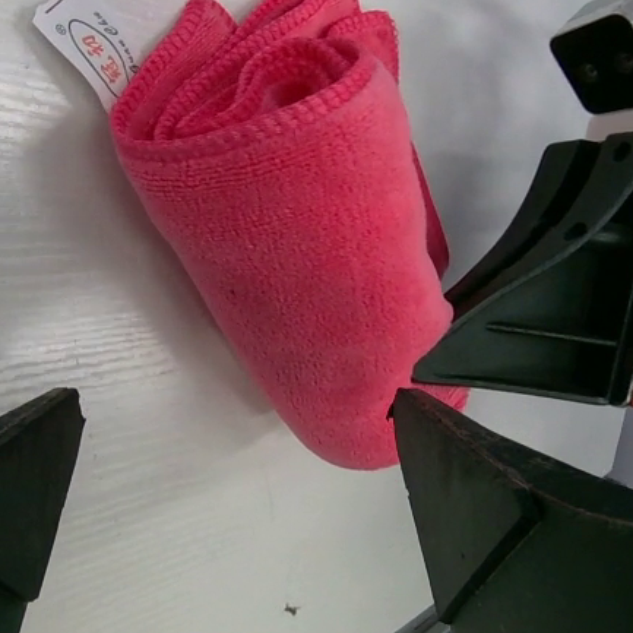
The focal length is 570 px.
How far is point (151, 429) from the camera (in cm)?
20.8
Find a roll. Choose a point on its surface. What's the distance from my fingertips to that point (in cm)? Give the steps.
Where the fingertips would meet: at (235, 398), depth ≈ 14.9 cm
Roll: at (291, 224), depth ≈ 14.8 cm
Ahead = object depth - fingertip depth = 14.8 - 14.9 = -0.1 cm
Right of the fingertips ≈ 1.4 cm
Down from the fingertips ≈ -4.5 cm
Straight-line distance = √(ahead² + right² + down²) = √((-0.1)² + 1.4² + (-4.5)²) = 4.7 cm
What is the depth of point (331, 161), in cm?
13.7
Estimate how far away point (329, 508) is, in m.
0.295
